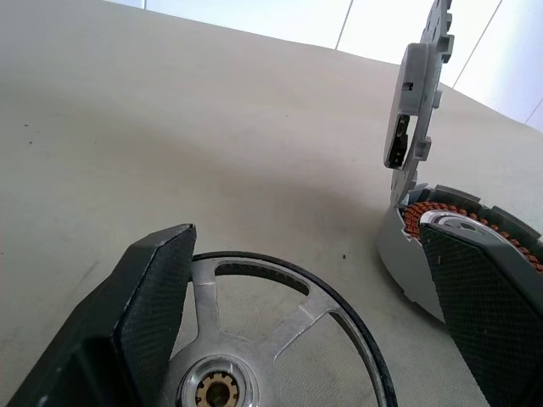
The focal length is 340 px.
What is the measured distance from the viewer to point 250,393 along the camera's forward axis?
0.252 ft

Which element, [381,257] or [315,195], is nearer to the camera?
[381,257]

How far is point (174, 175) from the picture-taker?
0.665ft

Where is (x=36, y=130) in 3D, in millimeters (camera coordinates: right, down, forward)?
(-146, -48, 206)

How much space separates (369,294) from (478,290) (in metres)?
0.090

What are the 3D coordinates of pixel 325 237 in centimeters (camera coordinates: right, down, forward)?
(3.0, 1.7, 18.8)

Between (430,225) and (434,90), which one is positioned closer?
(430,225)

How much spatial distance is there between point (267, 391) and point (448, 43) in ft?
0.473

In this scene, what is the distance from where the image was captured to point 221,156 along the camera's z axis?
233 mm

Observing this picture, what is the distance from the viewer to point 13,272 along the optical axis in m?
0.127

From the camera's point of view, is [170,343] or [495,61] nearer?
[170,343]

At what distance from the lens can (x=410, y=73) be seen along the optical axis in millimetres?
143

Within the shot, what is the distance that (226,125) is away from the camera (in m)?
0.275

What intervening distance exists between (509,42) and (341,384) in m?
0.970

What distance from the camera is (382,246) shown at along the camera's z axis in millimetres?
178

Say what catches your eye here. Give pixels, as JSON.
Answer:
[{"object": "spoked rotor", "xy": [255, 338]}]

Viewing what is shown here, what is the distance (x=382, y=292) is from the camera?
163 mm

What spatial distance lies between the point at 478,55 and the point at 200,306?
94.4cm
